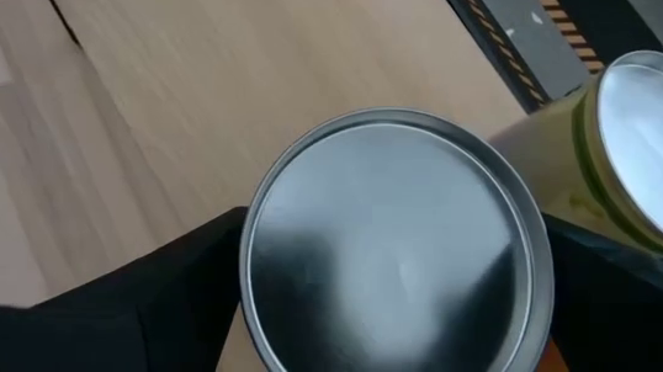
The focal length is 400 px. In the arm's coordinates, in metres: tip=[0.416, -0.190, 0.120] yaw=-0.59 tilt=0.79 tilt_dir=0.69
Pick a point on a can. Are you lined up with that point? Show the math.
Can: pixel (396, 243)
Going straight down, the gripper lands at: (388, 219)
Error right in the picture ≈ -0.007 m
Error up in the picture ≈ -0.009 m
Picture right, in the arm's axes = (cos(yaw), sin(yaw)) = (cos(-0.59), sin(-0.59)) = (0.831, -0.556)
Picture up, in the arm's axes = (-sin(yaw), cos(yaw)) = (0.556, 0.831)
Move = error right × picture right + error up × picture up = -0.007 × (0.831, -0.556) + (-0.009) × (0.556, 0.831) = (-0.011, -0.004) m
Target = tip + move = (0.416, -0.190) + (-0.011, -0.004) = (0.405, -0.194) m
Distance to move = √((-0.011)² + (-0.004)²) = 0.012 m
Lined up (within 0.02 m)? 0.012 < 0.02, so yes
